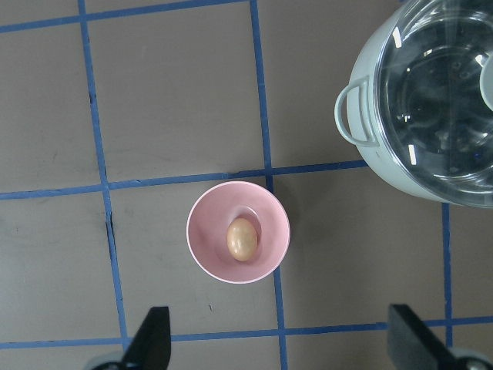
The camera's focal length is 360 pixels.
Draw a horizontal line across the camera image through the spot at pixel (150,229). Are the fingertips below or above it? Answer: below
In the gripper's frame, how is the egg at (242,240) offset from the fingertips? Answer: left by 0.021 m, down by 0.049 m, forward by 0.315 m
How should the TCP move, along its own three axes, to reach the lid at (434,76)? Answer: right by 0.212 m, up by 0.161 m, forward by 0.287 m
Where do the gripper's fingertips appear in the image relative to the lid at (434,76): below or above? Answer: below
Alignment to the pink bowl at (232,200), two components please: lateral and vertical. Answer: left by 0.035 m, up by 0.003 m
